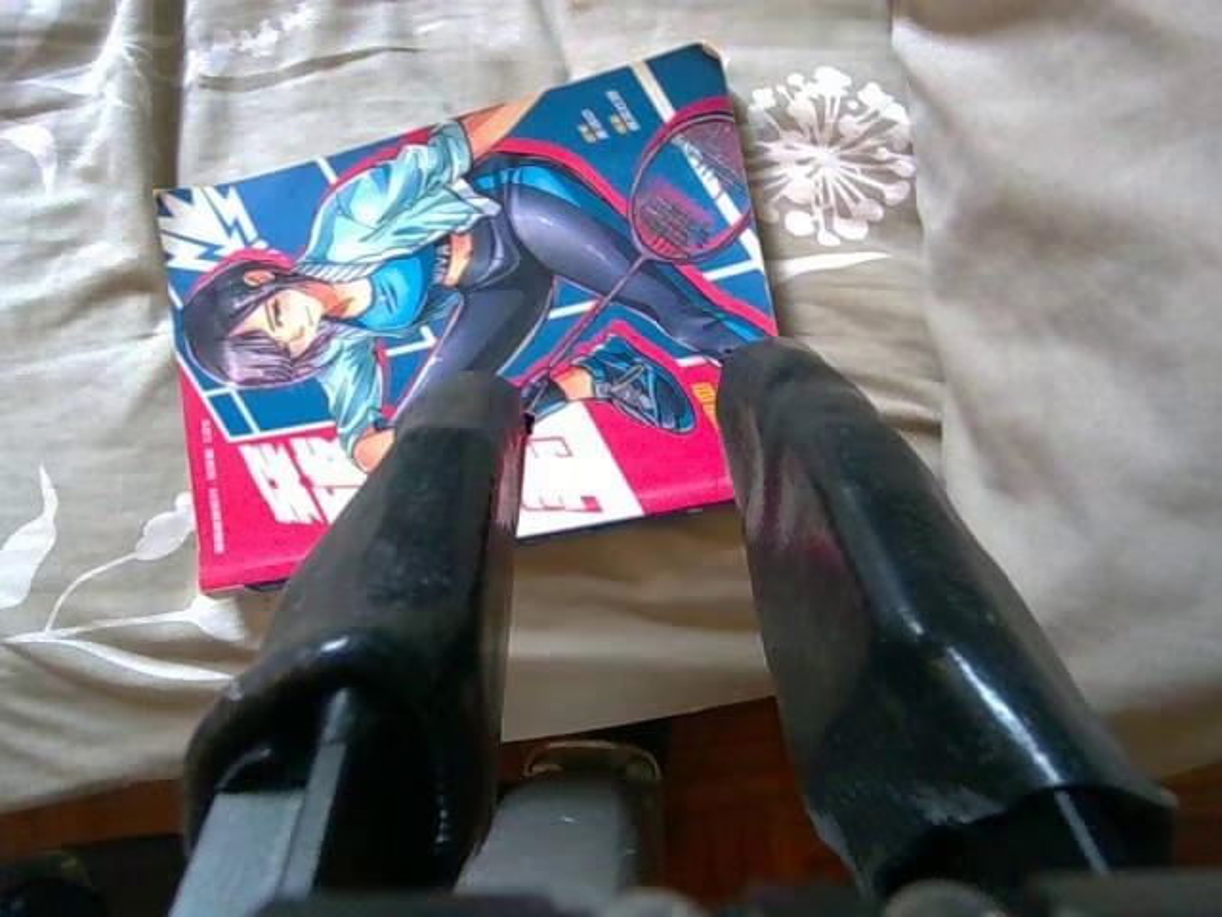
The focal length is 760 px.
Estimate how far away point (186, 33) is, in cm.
29.3
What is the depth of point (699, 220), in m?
0.24
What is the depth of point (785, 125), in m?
0.25
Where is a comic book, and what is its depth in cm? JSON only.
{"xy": [558, 239], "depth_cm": 24.9}
